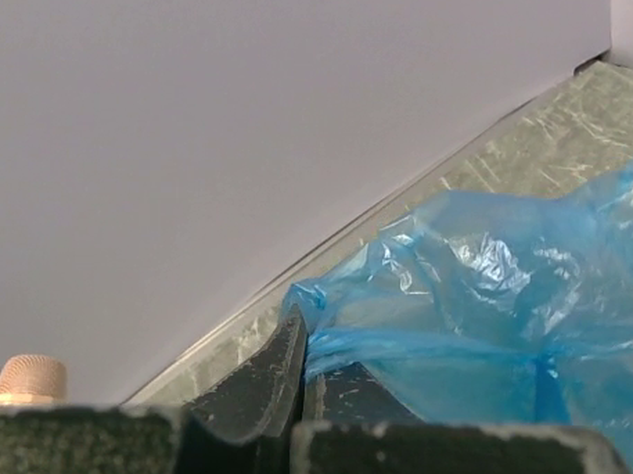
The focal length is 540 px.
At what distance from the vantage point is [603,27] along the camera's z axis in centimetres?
81.8

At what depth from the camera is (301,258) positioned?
0.77 metres

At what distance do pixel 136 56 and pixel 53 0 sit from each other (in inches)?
3.24

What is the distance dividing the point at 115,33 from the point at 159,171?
0.15 m

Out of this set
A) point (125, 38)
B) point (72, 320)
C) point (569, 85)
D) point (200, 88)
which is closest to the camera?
point (125, 38)

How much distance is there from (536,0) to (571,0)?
0.07 m

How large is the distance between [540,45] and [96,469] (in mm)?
878

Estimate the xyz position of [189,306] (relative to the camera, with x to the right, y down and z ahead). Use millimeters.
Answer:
(-167, 92, 716)

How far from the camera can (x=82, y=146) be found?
550 millimetres

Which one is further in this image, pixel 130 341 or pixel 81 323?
pixel 130 341

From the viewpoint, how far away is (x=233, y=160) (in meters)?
0.65

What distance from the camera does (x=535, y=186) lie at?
70.0 centimetres

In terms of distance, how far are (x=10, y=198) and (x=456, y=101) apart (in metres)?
0.57

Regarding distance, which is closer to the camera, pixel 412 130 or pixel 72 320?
pixel 72 320

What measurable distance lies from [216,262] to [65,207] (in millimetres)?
198

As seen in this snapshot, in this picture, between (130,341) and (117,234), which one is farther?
(130,341)

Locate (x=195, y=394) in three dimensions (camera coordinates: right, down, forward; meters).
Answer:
(-0.150, 0.196, 0.675)

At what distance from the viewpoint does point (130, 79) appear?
0.54 m

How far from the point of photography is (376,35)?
65.5cm

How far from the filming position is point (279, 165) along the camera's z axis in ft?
2.23

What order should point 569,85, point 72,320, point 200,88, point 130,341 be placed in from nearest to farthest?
point 200,88, point 72,320, point 130,341, point 569,85

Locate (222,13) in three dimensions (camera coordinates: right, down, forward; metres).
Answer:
(-0.095, -0.226, 0.556)

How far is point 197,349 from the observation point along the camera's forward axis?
0.73 metres
